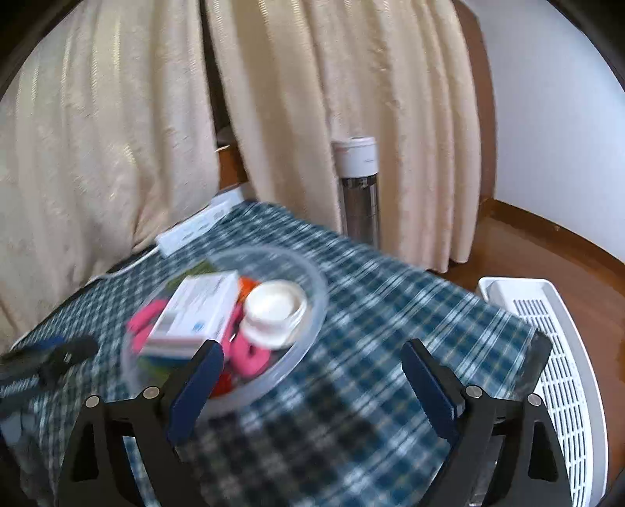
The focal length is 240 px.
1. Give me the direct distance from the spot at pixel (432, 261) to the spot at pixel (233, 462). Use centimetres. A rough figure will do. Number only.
134
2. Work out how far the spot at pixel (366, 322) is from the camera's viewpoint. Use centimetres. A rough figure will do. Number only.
21
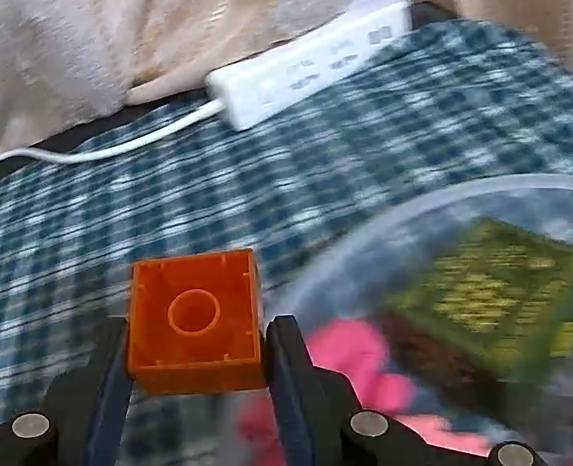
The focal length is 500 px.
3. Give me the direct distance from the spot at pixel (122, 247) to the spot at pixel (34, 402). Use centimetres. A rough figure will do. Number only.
12
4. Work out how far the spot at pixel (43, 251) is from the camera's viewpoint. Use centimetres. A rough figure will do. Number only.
32
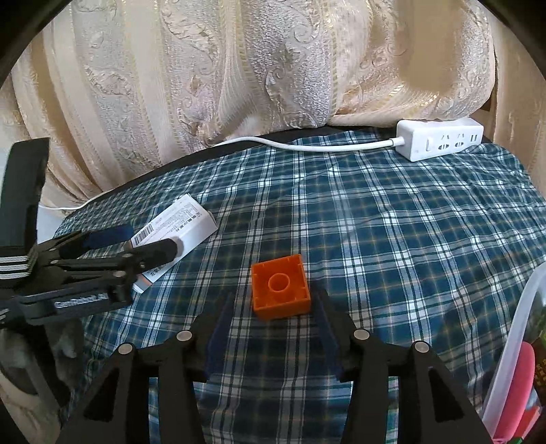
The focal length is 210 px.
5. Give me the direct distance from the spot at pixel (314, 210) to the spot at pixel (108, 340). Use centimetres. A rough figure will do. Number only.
23
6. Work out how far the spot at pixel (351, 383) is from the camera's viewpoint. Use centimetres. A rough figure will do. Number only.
9
